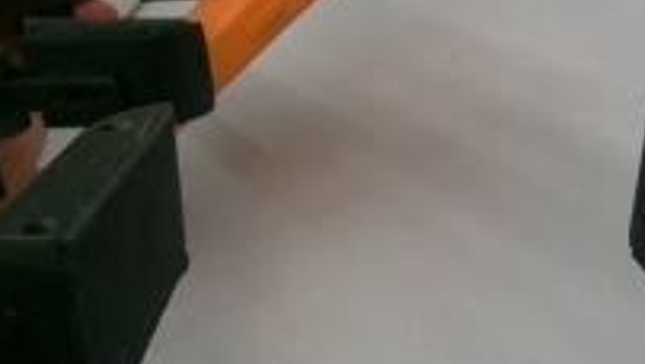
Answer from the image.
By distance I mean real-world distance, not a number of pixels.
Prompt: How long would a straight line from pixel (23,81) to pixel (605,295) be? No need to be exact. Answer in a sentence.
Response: The Euclidean distance from pixel (23,81) to pixel (605,295) measures 16 cm.

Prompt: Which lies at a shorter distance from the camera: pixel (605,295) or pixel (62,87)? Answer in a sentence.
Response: For pixel (605,295) versus pixel (62,87), closer to the camera is pixel (62,87).

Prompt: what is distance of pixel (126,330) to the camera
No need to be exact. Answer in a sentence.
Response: Looking through the camera, pixel (126,330) is about 9 cm away.

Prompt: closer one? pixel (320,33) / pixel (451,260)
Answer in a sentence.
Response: When pixel (320,33) and pixel (451,260) are compared by distance to the camera, the closer is pixel (451,260).

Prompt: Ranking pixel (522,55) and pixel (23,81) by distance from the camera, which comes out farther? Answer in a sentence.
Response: Given pixel (522,55) and pixel (23,81), the farther one from the lens is pixel (522,55).

